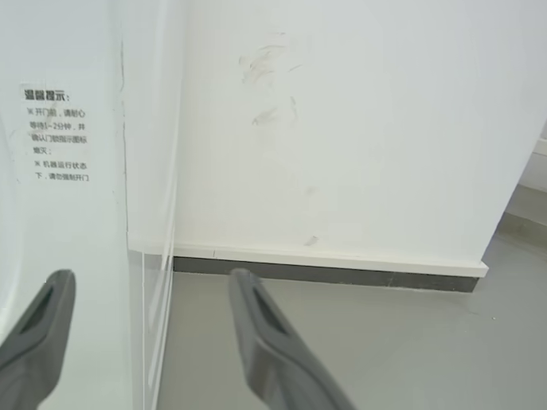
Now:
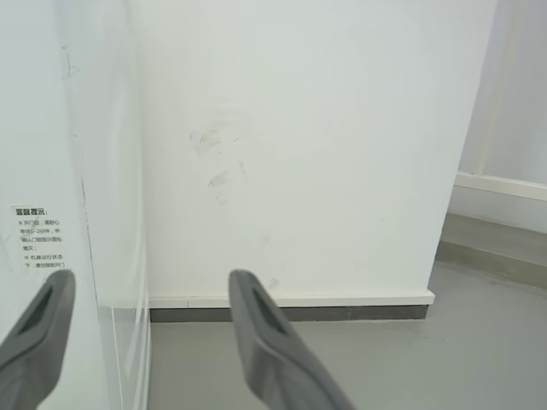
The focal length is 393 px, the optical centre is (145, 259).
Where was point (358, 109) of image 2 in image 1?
[442, 41]
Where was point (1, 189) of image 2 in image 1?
[7, 60]
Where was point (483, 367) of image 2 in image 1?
[534, 350]
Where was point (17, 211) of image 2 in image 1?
[27, 93]
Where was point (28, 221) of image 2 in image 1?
[41, 110]
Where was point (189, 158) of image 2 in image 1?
[234, 88]
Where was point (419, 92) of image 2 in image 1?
[517, 27]
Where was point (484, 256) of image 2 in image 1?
[544, 231]
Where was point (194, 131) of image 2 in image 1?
[244, 55]
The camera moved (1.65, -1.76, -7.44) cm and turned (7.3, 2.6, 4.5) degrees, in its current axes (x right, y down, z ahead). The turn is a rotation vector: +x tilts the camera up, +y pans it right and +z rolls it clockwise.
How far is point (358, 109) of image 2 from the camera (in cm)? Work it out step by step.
Same point in image 1: (442, 41)
Lens distortion: too large to triangulate
Depth by eye ≈ 79.0 cm
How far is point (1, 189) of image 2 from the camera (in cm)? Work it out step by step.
Same point in image 1: (7, 60)
Lens distortion: small
With the camera's turn undone = (7, 60) rotated by (-7.3, -2.6, -4.5) degrees = (-18, 128)
Parallax in y = 128 - 189 = -61 px
Pixels from centre = 128 - 259 = -131 px
Depth = (focal length × move down - pixels from centre × move ahead) / parallax = (393 × (-1.76) - (-131) × (-7.44)) / (-61) = (-691.68 - 974.64) / (-61) = -1666.32 / (-61) = 27.3 cm
